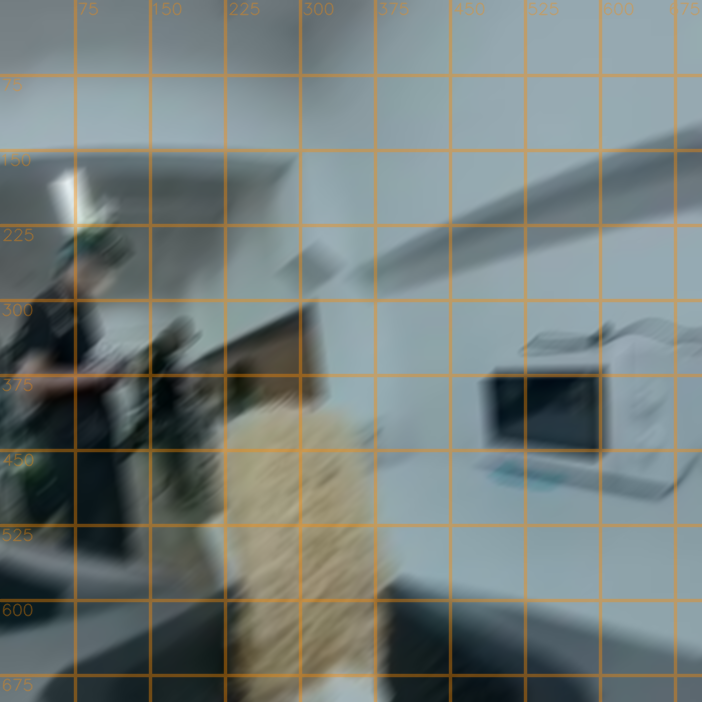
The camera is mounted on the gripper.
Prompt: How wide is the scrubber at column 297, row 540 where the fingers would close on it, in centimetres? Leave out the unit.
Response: 4.5

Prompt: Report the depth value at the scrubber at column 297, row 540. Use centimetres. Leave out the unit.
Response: 10.2

